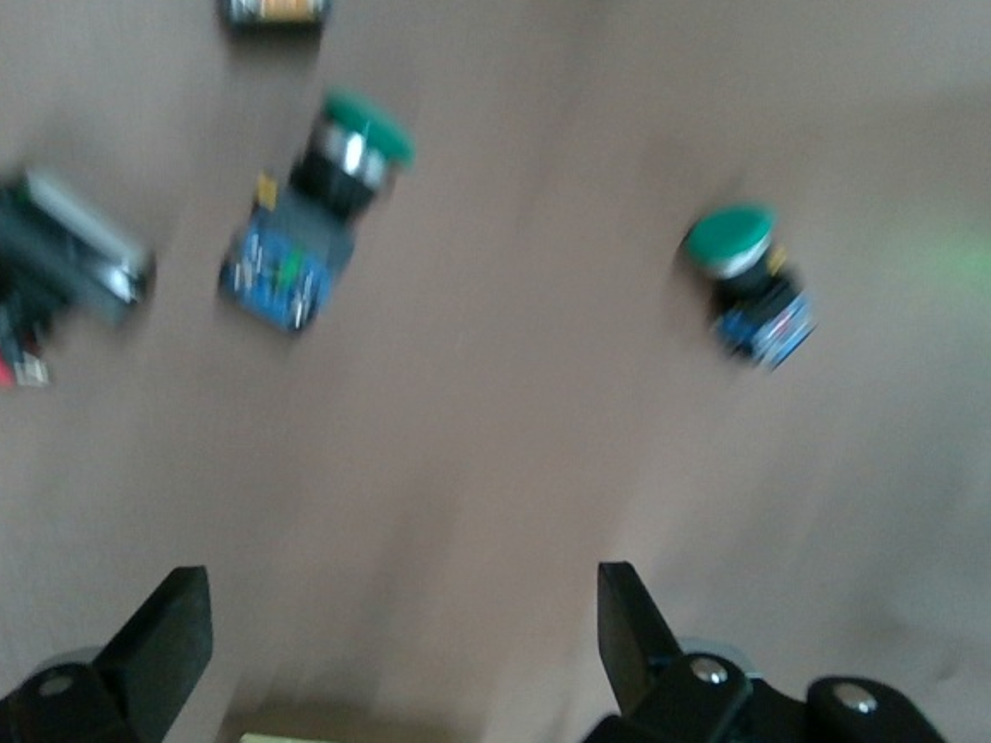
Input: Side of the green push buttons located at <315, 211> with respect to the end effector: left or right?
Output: left
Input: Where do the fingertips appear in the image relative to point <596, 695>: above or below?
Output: above
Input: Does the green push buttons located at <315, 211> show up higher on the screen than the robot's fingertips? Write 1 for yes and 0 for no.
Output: 1
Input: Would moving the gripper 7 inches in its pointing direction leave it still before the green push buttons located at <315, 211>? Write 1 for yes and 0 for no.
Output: 0
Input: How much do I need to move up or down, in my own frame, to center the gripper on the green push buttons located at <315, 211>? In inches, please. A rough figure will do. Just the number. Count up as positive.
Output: 4
